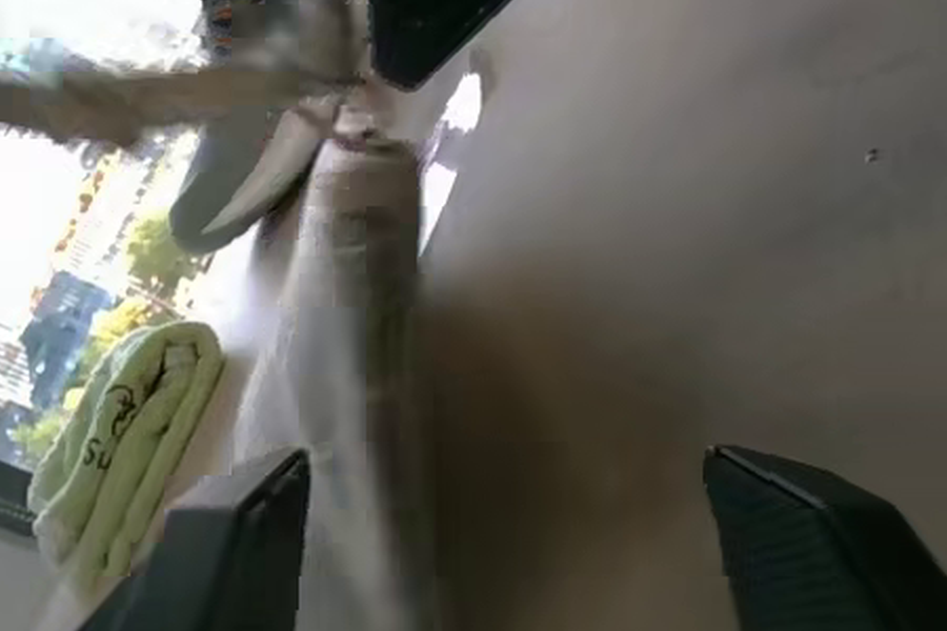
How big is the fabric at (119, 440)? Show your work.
Physical span: about 13.3 cm
Opposite edges: (58, 568), (177, 322)
Span in pixels = sqrt((177 - 58)^2 + (568 - 322)^2) = 273 px
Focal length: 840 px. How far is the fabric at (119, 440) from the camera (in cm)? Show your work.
Distance = focal length * physical span / span in pixels = 840 * 13.3 / 273 = 40.9 cm
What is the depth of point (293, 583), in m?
0.09
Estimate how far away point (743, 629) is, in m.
0.09
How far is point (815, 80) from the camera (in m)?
0.14
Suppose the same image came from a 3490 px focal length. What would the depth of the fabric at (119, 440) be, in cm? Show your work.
Distance = focal length * physical span / span in pixels = 3490 * 13.3 / 273 = 170.0 cm
